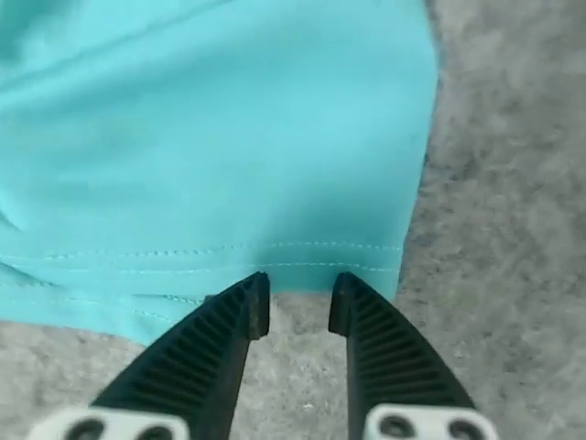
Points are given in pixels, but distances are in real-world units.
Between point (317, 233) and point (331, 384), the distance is 5.6 cm.
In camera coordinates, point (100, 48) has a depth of 11.7 cm.
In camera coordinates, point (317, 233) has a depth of 12.6 cm.
